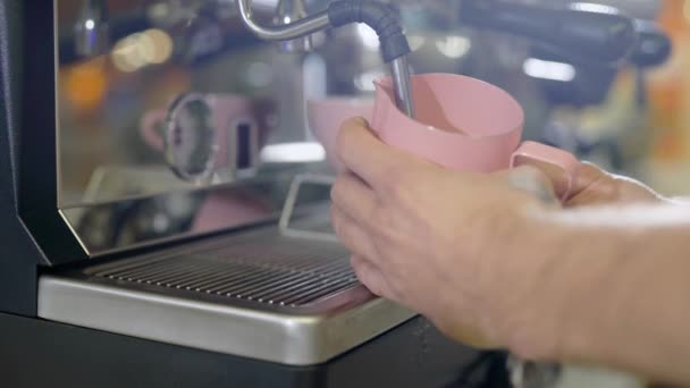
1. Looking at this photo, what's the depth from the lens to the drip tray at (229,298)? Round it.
29 inches.
